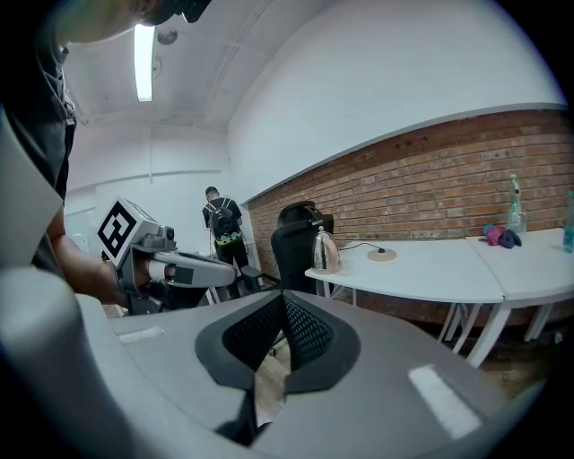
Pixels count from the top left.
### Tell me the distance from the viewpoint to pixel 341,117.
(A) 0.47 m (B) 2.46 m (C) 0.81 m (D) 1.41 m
C

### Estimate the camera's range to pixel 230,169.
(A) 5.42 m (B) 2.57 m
B

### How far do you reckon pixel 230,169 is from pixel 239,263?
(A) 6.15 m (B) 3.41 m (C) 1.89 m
C

